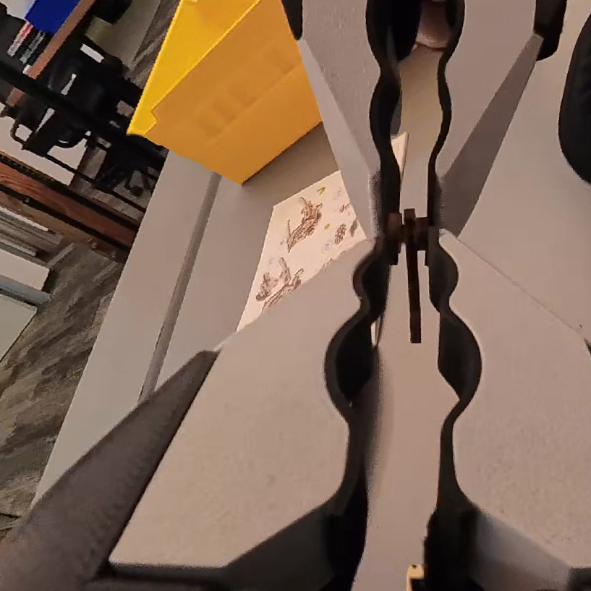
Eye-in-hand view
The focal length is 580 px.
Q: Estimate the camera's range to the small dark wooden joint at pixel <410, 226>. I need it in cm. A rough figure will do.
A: It's about 14 cm away.
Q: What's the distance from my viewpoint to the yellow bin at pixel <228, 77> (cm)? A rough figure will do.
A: The depth is 46 cm.
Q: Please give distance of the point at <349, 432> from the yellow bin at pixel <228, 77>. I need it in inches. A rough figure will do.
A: approx 17 in
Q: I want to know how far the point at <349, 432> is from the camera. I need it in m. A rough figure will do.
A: 0.08 m, roughly.
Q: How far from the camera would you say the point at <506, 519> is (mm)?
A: Maybe 65 mm.
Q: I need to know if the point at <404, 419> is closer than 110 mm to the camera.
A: No.
